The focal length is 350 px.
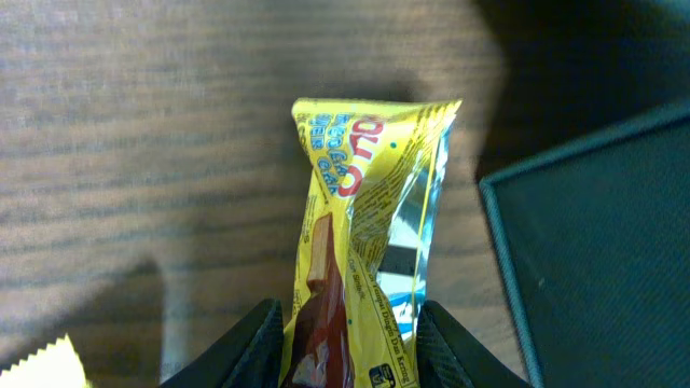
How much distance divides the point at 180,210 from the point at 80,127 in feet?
0.14

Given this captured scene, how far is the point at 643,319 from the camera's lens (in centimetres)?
7.9

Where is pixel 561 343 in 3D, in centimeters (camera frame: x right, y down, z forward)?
(6.5, 4.5, 10.6)

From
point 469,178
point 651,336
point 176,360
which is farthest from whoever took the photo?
point 469,178

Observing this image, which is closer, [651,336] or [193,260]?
[651,336]

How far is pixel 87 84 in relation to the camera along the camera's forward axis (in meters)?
0.12

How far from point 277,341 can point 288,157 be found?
60 mm

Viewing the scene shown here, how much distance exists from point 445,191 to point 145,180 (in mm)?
104

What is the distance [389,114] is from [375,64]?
0.04 metres

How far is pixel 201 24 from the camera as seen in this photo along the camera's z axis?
126 millimetres

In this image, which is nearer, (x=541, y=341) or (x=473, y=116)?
(x=541, y=341)

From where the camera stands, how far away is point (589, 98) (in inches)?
5.77

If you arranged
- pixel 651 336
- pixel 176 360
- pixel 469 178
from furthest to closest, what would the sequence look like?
pixel 469 178 > pixel 176 360 > pixel 651 336

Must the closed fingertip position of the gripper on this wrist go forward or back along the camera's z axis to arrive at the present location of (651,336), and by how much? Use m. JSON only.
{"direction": "back", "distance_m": 0.017}

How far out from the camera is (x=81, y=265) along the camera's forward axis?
0.11 metres

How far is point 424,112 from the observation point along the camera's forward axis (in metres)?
0.11

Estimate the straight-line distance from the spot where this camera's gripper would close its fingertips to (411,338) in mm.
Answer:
20

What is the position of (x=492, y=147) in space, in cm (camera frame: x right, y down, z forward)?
(5.6, -1.8, 13.6)

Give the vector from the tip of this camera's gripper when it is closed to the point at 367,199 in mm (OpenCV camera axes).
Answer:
(6, -32, 2)

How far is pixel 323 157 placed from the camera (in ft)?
0.33

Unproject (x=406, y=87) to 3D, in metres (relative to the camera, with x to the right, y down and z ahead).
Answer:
(0.023, -0.041, 0.134)

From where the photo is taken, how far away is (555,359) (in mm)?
110

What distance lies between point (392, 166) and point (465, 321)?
65 millimetres

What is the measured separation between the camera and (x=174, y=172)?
0.12 meters

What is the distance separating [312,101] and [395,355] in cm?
8.6

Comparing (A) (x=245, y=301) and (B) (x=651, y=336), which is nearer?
(B) (x=651, y=336)

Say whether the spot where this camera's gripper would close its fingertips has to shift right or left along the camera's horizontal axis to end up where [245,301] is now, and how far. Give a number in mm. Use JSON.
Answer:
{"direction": "left", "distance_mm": 32}
